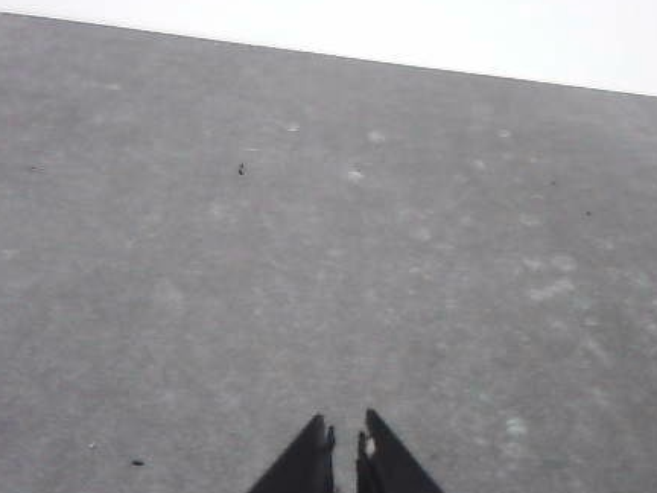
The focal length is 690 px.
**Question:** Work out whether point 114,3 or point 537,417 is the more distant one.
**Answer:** Point 114,3.

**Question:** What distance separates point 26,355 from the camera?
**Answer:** 0.292 m.

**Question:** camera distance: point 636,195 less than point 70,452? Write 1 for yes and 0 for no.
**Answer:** 0

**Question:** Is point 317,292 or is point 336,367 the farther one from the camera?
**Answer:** Point 317,292.

